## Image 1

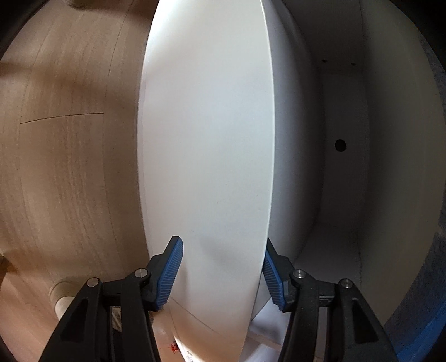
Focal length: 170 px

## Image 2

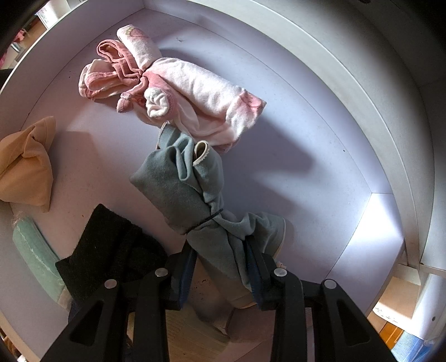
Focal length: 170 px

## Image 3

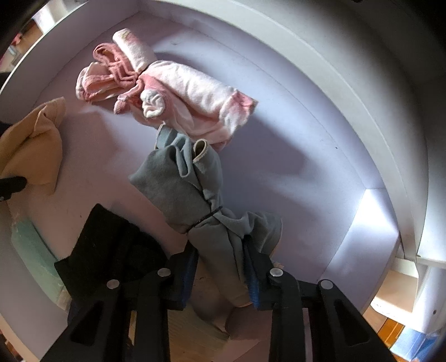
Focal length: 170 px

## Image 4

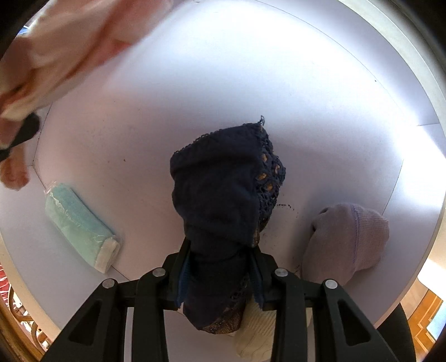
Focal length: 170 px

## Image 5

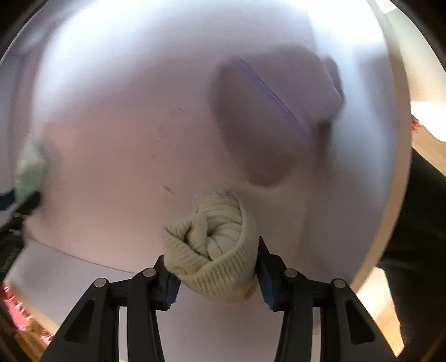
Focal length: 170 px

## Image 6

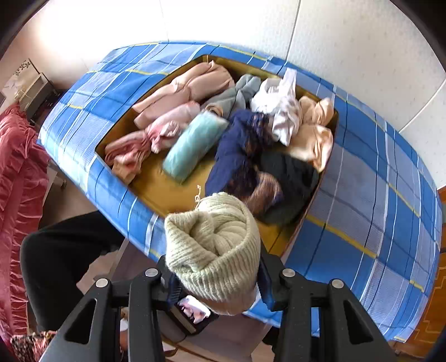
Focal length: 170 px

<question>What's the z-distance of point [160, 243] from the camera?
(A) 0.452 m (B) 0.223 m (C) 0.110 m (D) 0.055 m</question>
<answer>(B)</answer>
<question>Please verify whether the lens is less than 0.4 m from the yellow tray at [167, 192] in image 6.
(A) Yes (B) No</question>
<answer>(A)</answer>
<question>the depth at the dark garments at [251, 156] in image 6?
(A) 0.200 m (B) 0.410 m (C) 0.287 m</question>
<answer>(A)</answer>
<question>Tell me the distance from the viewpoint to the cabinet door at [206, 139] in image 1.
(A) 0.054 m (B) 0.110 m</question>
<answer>(B)</answer>
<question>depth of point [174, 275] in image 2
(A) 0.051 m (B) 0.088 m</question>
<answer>(B)</answer>
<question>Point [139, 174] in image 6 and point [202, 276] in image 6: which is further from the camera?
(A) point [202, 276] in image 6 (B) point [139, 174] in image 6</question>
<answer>(B)</answer>
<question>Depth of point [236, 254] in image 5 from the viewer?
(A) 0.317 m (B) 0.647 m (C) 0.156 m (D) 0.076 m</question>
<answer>(D)</answer>
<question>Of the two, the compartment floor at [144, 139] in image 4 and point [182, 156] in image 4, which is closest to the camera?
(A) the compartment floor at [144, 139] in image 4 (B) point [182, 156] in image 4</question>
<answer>(B)</answer>
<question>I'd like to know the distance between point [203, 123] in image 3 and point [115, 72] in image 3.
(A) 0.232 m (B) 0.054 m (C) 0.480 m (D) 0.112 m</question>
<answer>(D)</answer>
